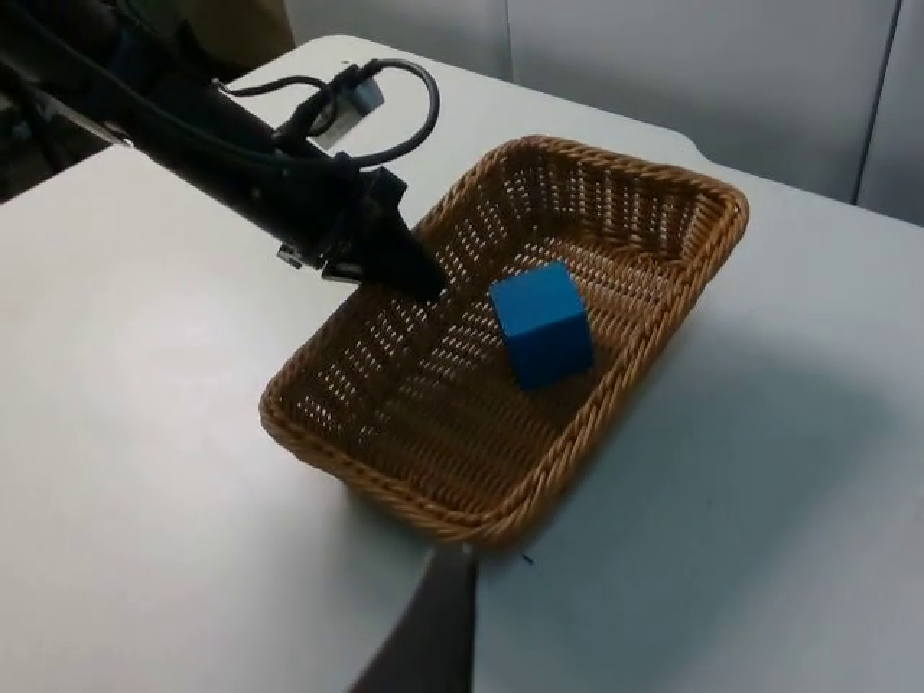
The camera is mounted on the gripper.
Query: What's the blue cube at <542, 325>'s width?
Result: Approx. 5.3 cm.
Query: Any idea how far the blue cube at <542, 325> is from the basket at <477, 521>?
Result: Approx. 15.1 cm.
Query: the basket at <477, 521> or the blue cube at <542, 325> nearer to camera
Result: The basket.
